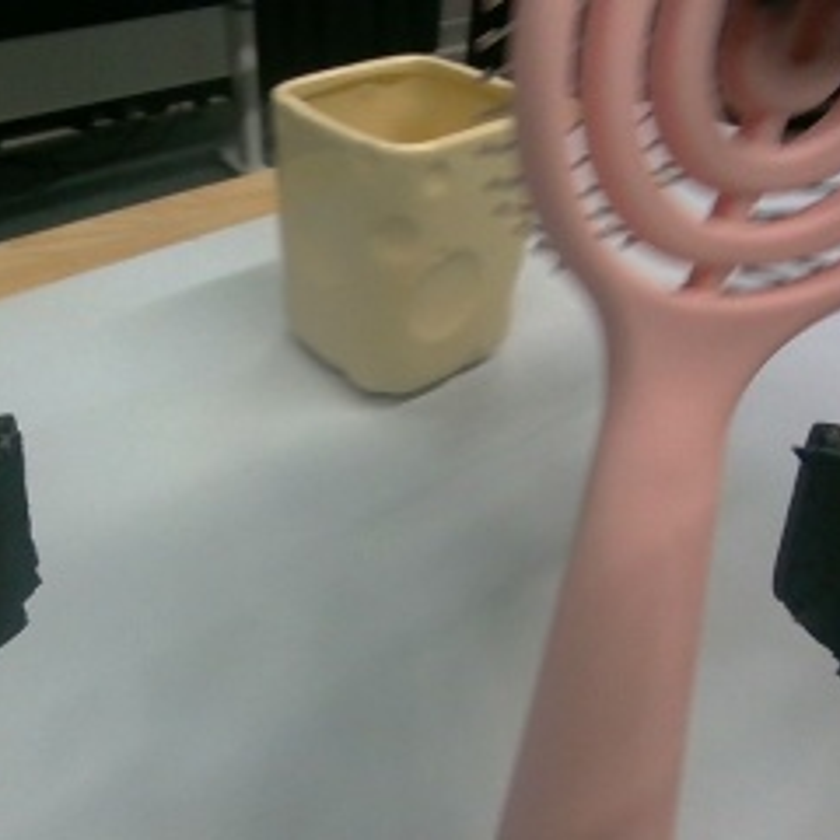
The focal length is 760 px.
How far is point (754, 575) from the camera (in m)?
0.254
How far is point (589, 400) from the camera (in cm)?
32.1
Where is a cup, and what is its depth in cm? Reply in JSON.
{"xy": [397, 218], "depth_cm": 26.0}
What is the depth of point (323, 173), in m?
0.268
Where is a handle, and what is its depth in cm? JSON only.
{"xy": [642, 579], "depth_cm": 11.3}
